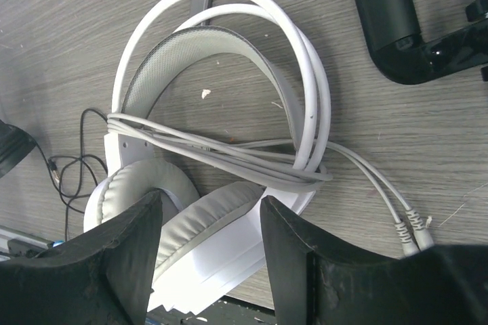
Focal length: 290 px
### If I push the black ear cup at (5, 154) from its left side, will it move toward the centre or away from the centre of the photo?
toward the centre

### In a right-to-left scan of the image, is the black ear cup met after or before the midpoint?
after

